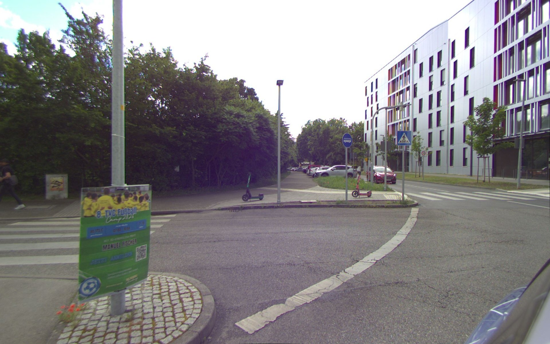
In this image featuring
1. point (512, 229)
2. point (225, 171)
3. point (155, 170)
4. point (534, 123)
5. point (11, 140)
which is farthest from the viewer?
point (534, 123)

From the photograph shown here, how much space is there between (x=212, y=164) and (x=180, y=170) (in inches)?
89.2

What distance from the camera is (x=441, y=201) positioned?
12015 millimetres

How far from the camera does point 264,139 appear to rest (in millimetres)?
21431

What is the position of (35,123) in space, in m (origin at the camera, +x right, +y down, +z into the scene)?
(-10.81, -1.98, 13.05)

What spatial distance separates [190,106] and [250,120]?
139 inches

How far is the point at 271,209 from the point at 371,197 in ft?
17.0

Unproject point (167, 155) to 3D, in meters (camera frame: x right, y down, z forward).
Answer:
(-5.59, -0.70, 15.31)

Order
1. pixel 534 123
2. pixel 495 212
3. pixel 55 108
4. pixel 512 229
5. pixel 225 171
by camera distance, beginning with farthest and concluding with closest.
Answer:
pixel 534 123, pixel 225 171, pixel 55 108, pixel 495 212, pixel 512 229

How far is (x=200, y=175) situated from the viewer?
68.1ft

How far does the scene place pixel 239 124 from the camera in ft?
53.8

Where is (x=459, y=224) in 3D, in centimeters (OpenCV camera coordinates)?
(491, 140, 741)

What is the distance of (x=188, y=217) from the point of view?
931cm

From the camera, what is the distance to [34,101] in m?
14.2

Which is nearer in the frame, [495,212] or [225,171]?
[495,212]

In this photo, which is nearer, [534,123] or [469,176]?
[534,123]

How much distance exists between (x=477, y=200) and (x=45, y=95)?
64.2ft

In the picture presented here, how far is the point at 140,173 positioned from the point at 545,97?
3089 centimetres

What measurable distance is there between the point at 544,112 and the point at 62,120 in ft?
113

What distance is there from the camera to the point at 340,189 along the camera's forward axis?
17.4m

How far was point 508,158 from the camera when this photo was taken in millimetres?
27555

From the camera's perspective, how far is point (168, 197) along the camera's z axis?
14430mm

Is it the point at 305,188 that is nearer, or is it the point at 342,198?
the point at 342,198
